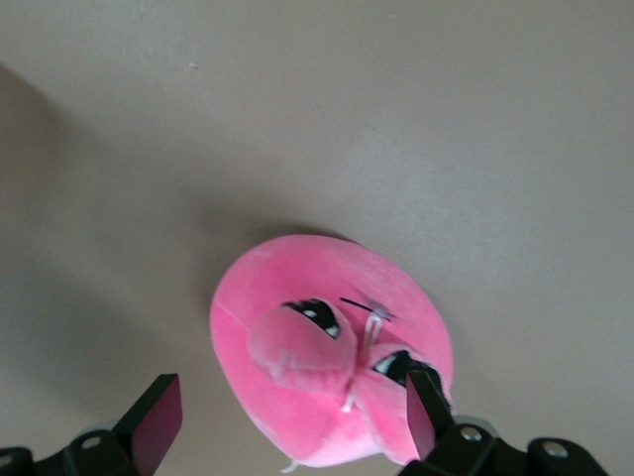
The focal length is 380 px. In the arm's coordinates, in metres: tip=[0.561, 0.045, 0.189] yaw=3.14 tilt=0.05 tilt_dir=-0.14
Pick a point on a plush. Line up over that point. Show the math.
Plush: pixel (322, 326)
Where the gripper would land: (294, 379)
Gap right in the image ≈ 0.012 m
Gap up in the image ≈ 0.018 m
Image right, in the arm's axes = (cos(yaw), sin(yaw)) = (cos(3.14), sin(3.14)) = (-1.000, 0.002)
Image up, in the arm's axes = (-sin(yaw), cos(yaw)) = (-0.002, -1.000)
Move = gap right · image right + gap up · image up = 0.012 · (-1.000, 0.002) + 0.018 · (-0.002, -1.000) = (-0.012, -0.018) m
Goal = tip + move = (0.561, 0.045) + (-0.012, -0.018) = (0.549, 0.027) m
Length of the move = √((-0.012)² + (-0.018)²) = 0.022 m
Lined up before the move (within 0.02 m)? 0.022 ≥ 0.02, so no
